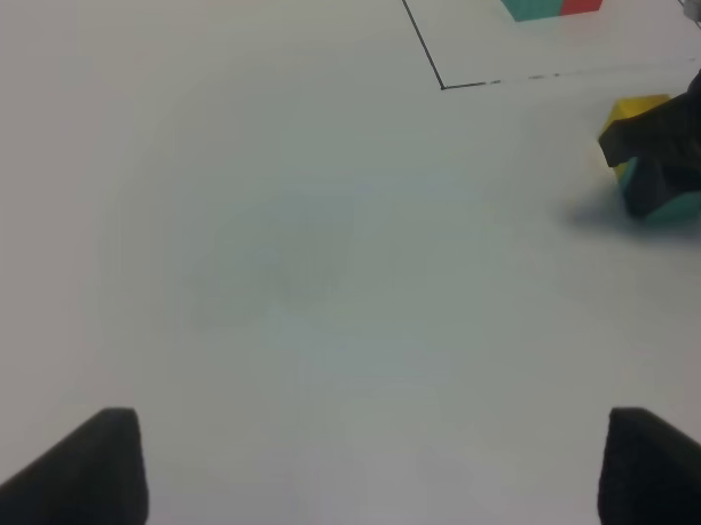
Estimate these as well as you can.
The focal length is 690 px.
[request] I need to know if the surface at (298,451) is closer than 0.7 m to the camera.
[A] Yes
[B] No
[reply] [A] Yes
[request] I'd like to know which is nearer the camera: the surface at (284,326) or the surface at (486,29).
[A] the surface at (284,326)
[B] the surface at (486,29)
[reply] [A] the surface at (284,326)
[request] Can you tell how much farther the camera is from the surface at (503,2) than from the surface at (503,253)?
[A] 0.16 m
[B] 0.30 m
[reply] [A] 0.16 m
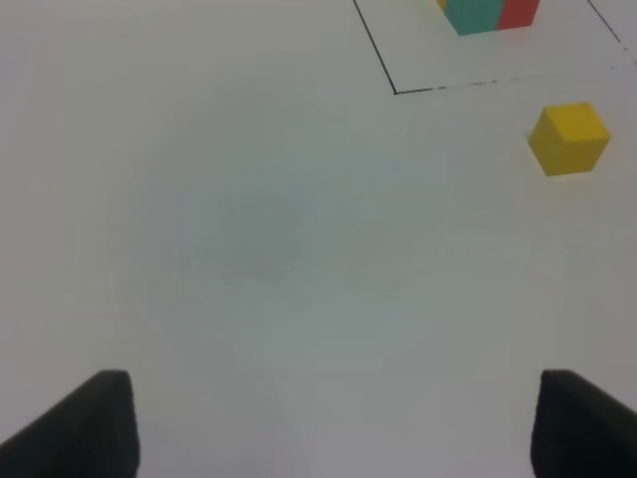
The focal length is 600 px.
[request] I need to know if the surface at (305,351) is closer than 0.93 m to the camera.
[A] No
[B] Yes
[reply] [B] Yes
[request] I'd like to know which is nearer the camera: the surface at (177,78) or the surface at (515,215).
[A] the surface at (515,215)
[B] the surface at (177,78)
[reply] [A] the surface at (515,215)
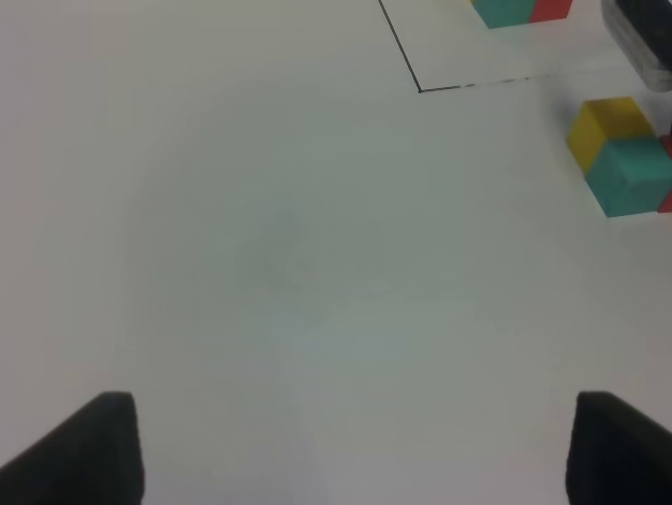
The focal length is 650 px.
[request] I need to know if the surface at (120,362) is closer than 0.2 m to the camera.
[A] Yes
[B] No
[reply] [B] No
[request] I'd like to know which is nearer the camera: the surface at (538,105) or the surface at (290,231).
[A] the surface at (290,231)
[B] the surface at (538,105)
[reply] [A] the surface at (290,231)
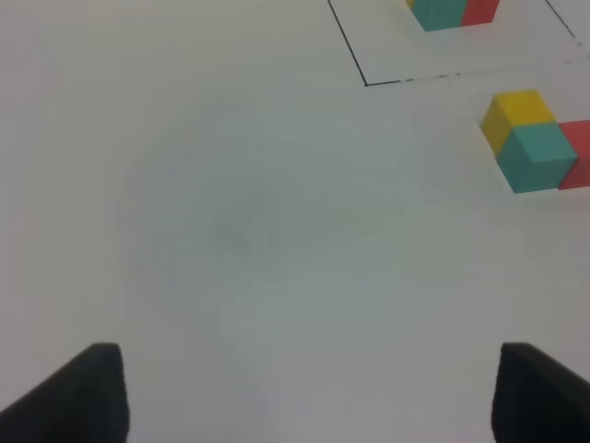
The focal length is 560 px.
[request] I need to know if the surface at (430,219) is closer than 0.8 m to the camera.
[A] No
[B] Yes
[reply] [B] Yes
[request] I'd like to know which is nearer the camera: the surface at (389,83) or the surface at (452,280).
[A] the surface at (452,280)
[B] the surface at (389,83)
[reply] [A] the surface at (452,280)
